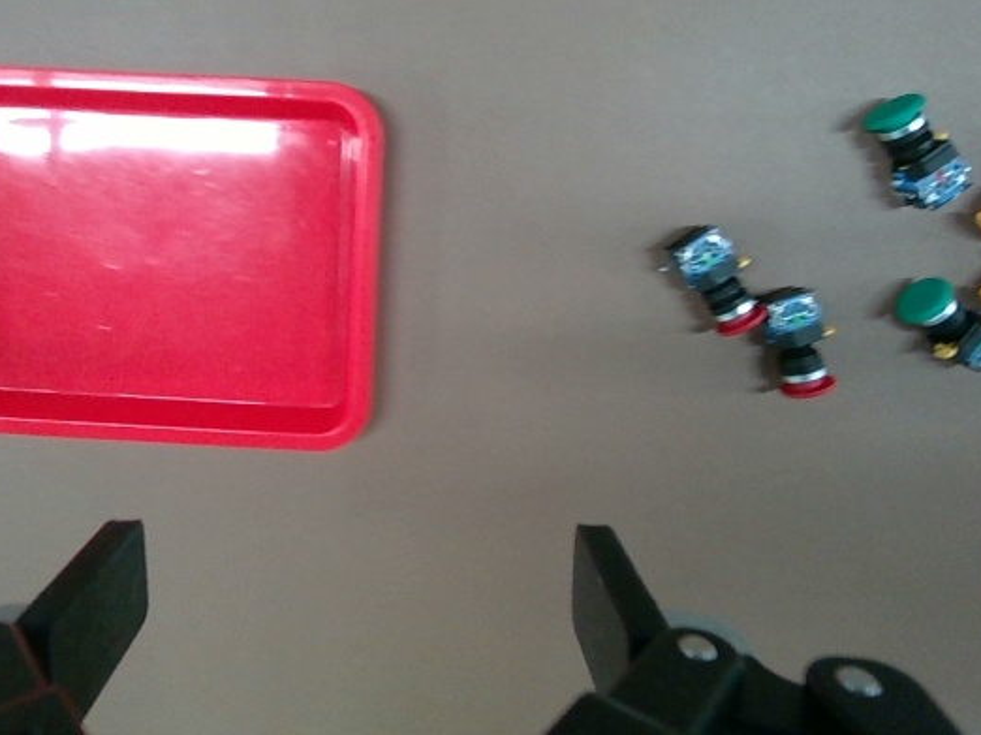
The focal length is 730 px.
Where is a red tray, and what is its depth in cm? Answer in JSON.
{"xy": [143, 250], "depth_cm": 54.1}
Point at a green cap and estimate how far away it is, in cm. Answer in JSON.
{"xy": [891, 115], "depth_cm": 50.1}
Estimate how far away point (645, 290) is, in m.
0.55
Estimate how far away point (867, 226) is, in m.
0.54
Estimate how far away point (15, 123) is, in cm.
52.5
